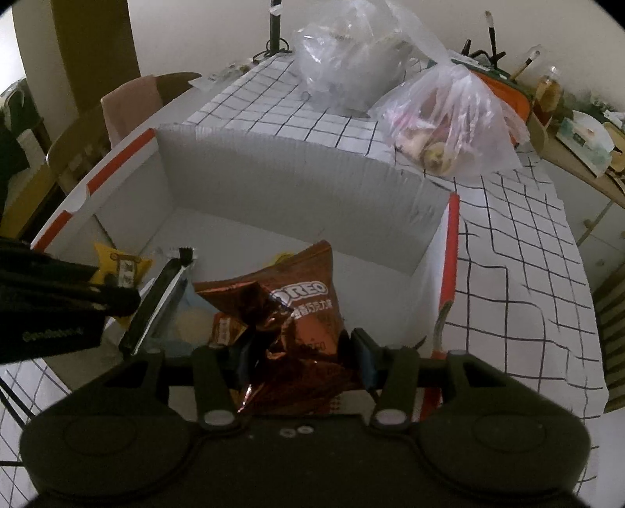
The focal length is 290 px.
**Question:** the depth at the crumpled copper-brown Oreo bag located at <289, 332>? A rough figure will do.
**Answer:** 12 centimeters

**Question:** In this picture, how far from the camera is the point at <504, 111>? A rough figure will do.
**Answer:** 28 centimeters

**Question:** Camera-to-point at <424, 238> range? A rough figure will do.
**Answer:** 23 centimeters

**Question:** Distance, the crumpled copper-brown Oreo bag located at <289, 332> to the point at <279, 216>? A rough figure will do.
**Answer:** 17 centimeters

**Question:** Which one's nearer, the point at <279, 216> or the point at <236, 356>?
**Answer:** the point at <236, 356>

